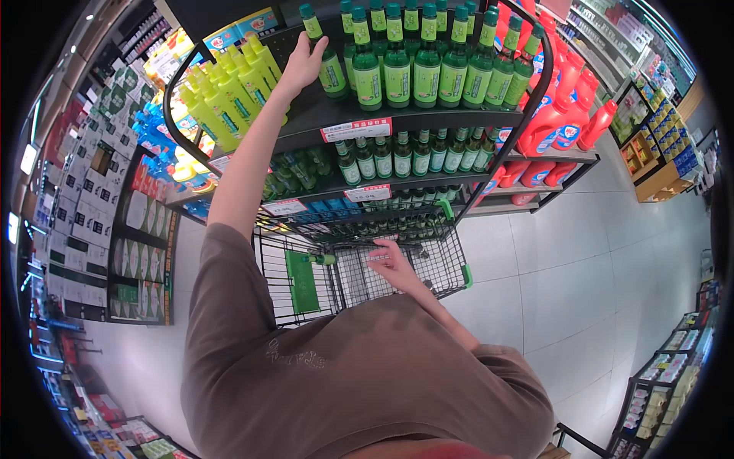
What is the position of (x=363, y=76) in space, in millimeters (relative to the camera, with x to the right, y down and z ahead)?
(-11, -270, 363)

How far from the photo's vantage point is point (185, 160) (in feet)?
2.27

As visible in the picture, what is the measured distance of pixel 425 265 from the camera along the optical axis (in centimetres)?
109.0

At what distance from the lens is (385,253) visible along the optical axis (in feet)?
1.80

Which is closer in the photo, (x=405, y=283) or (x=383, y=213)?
(x=405, y=283)

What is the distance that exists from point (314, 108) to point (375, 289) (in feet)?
2.93

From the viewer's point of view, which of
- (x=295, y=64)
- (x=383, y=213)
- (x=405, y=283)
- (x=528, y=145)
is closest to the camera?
(x=295, y=64)

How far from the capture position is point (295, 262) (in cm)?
91.4

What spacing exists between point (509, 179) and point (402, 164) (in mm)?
723

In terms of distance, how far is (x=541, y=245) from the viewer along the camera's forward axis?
1404 mm

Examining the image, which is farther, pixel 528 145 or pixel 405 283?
pixel 528 145

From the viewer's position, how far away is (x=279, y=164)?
605 millimetres

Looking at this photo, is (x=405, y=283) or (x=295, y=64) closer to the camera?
(x=295, y=64)

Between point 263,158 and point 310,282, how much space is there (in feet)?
2.46

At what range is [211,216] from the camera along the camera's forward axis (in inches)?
11.09

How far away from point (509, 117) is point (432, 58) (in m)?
0.31

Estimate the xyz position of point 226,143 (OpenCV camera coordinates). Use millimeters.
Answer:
(-324, -190, 440)

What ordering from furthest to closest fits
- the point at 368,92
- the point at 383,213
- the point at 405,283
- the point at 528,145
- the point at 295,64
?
the point at 383,213
the point at 528,145
the point at 405,283
the point at 368,92
the point at 295,64

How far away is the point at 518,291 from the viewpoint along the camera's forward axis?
4.299 feet

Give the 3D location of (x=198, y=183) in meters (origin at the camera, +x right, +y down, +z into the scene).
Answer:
(-0.722, -0.184, 0.789)

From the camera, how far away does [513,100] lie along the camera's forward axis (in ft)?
1.27

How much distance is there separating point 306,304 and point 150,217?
1755 mm

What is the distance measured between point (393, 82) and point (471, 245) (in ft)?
4.60
